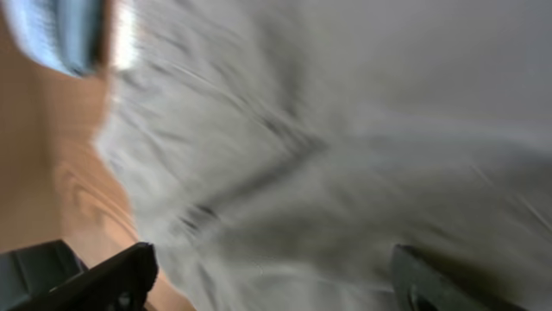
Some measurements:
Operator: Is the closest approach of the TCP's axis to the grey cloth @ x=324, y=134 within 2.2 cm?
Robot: No
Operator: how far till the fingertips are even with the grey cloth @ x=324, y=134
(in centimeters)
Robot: 9.4 cm
